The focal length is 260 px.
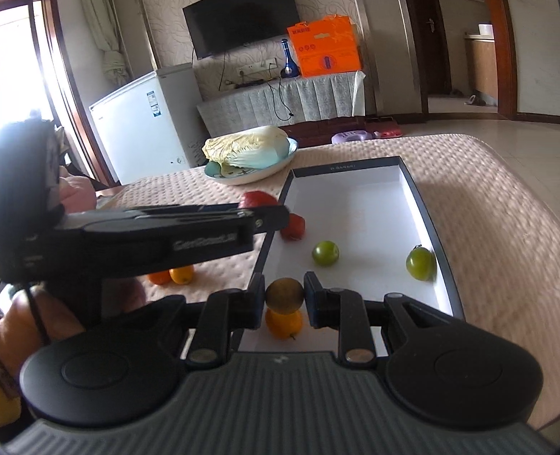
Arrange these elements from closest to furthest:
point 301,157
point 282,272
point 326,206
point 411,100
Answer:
point 282,272 < point 326,206 < point 301,157 < point 411,100

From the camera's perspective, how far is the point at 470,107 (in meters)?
1.97

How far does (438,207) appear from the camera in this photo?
12.12 inches

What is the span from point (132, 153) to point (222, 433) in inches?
91.11

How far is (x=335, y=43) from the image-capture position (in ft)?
4.38

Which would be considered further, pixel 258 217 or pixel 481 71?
pixel 481 71

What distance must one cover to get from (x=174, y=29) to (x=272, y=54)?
975 mm

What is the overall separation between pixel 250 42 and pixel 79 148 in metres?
1.81

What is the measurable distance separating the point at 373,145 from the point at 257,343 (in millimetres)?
459

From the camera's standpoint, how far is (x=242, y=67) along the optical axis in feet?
6.33

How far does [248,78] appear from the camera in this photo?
198.1 centimetres

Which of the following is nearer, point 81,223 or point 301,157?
point 81,223

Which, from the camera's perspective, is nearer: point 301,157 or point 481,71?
point 301,157

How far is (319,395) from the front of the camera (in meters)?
0.04

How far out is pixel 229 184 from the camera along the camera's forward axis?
0.50 metres

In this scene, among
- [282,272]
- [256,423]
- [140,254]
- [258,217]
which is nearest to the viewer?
[256,423]

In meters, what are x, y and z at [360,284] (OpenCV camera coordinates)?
(0.079, 0.056, 0.249)

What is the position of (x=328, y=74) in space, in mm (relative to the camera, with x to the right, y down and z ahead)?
(310, -967, 1473)

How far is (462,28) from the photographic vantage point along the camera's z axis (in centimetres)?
193.9

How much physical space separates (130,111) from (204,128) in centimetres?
65.5

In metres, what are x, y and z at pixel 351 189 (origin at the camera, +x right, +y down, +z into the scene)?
(0.107, -0.057, 0.389)

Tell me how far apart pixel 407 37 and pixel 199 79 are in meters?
1.80

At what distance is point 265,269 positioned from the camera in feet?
0.88
